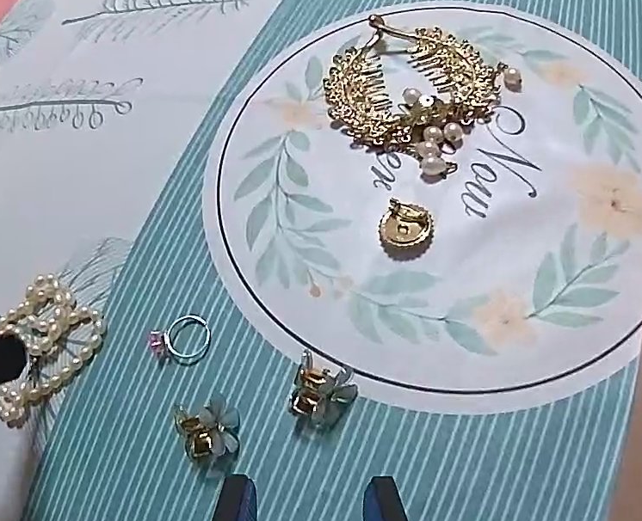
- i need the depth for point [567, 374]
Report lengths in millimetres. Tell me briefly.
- Along the camera's viewing axis, point [567, 374] is 160 mm out.
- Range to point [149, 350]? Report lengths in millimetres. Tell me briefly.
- The camera is separated from point [149, 350] by 196 mm.
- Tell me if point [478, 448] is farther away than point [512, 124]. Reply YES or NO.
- NO
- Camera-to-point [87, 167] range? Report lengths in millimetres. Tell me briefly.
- Looking through the camera, point [87, 167] is about 253 mm away.
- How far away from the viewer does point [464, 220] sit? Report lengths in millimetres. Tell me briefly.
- Point [464, 220] sits 192 mm from the camera.
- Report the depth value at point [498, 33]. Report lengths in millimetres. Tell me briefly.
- The depth of point [498, 33] is 234 mm.
